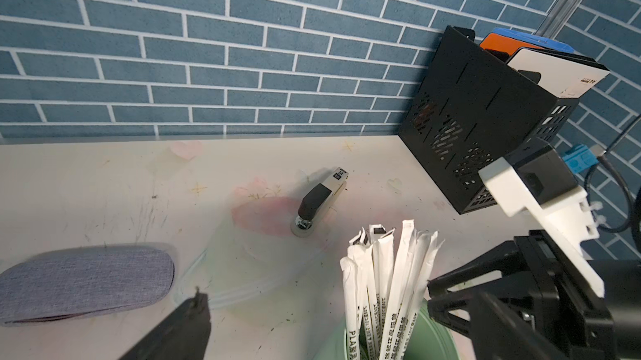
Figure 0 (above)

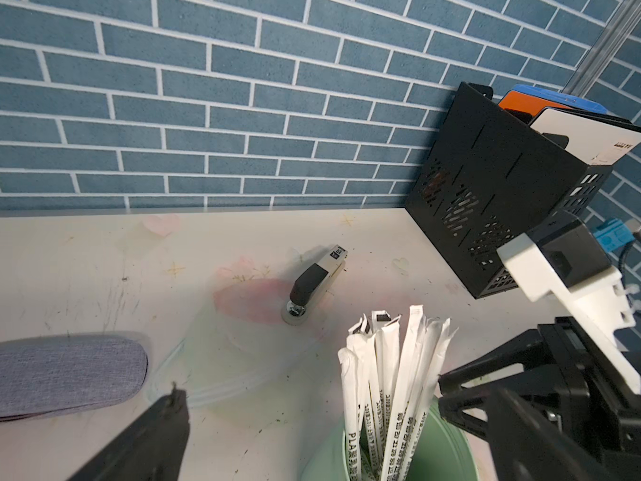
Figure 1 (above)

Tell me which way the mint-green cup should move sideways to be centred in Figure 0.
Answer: left
